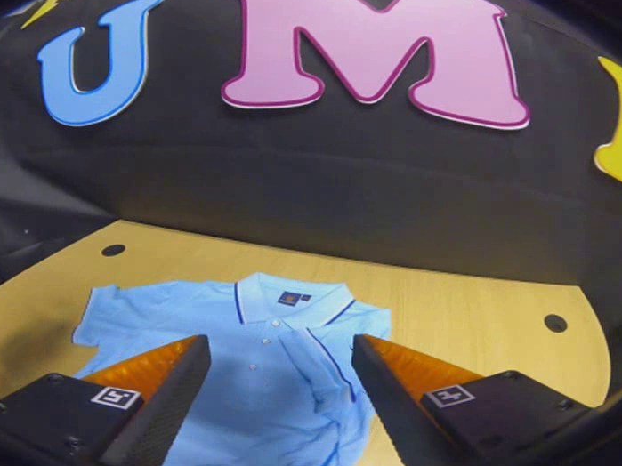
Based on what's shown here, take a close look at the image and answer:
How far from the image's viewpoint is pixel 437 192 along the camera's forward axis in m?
0.357

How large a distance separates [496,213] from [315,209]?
0.307 metres

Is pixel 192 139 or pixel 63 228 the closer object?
pixel 192 139

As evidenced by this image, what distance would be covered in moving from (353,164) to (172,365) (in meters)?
0.338

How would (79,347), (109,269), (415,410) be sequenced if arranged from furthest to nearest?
(109,269) → (79,347) → (415,410)

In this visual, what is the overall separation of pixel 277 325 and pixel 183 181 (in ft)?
1.068

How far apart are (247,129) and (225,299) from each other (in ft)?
0.941

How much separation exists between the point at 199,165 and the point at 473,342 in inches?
21.93

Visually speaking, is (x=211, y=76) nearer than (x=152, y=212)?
Yes

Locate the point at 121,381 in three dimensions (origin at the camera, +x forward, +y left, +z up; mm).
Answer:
(71, 75, -69)

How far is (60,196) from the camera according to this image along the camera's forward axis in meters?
0.410

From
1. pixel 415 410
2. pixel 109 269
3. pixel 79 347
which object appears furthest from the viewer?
pixel 109 269

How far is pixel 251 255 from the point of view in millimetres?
508

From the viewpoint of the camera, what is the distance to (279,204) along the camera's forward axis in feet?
1.460

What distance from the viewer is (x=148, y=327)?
0.309 m

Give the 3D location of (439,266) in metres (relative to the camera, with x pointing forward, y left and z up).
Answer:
(0.466, -0.247, -0.068)

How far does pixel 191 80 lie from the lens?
28.7cm

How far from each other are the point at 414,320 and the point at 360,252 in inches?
6.85

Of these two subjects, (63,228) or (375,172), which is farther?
(63,228)

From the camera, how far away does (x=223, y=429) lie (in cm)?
19.5

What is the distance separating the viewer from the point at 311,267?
48.7 cm

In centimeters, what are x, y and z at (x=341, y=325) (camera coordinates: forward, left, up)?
(36.0, -4.6, -14.8)

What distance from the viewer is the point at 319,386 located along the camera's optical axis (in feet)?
0.856
